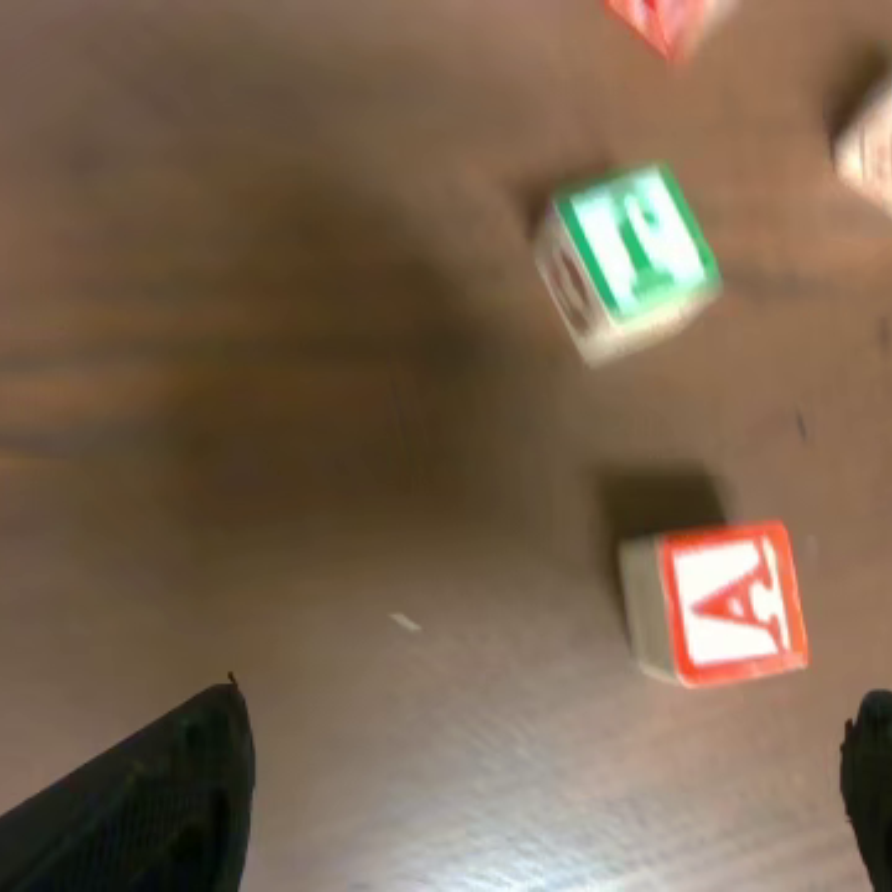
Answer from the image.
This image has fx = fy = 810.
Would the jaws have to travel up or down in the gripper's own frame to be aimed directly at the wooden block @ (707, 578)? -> down
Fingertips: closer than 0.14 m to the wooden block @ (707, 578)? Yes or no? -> yes
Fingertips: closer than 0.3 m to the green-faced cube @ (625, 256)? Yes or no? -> yes
